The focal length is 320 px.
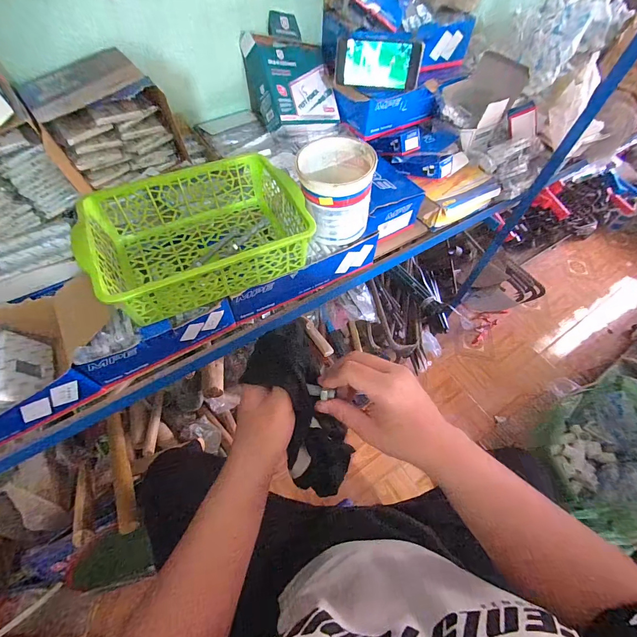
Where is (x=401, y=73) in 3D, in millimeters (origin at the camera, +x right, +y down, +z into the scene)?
(169, -497, 654)

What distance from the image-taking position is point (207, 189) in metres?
0.546

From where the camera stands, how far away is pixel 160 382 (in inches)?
21.20

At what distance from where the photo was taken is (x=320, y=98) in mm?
715

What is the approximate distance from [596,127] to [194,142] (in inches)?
34.59

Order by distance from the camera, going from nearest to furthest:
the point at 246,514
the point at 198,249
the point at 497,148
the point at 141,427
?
the point at 246,514, the point at 198,249, the point at 497,148, the point at 141,427

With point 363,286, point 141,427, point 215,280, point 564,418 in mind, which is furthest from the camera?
point 363,286

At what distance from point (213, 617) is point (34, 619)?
3.242 feet

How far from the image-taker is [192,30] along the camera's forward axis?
0.623 metres

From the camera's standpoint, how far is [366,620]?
0.909 ft

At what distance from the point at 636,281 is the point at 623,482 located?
5.791ft

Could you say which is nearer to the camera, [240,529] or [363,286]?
[240,529]

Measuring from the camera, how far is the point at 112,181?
1.896ft

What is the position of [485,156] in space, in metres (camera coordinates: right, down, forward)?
(0.371, -0.359, 0.715)

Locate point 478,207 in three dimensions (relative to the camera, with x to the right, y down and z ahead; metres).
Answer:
(0.368, -0.255, 0.741)

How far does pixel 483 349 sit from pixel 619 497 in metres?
0.753

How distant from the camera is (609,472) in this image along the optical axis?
0.710 metres

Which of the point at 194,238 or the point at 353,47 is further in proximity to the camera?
the point at 353,47

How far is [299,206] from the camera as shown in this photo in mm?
465

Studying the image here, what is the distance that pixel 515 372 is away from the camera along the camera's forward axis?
4.581 feet

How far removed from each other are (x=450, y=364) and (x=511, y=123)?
0.865 m

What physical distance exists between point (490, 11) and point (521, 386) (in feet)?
4.317

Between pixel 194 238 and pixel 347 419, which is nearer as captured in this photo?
pixel 347 419
